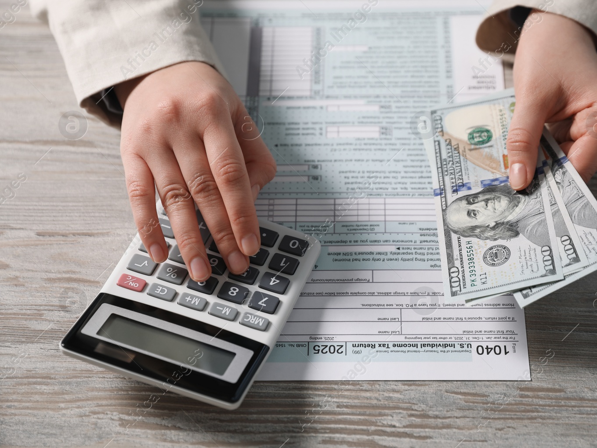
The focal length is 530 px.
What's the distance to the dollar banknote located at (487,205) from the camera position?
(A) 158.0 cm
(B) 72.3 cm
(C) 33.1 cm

C

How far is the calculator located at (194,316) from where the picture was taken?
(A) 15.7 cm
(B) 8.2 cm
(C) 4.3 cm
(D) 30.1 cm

D

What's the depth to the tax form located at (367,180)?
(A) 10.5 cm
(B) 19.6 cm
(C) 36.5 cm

C

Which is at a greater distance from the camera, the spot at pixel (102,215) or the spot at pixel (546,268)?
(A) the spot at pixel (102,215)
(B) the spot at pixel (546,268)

A

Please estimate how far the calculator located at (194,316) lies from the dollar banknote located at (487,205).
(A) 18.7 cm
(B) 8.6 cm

A

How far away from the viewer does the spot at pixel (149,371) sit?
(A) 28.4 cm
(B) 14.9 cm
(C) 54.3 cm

A

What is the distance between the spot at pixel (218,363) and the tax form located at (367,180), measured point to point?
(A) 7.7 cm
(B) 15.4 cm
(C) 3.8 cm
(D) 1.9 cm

B

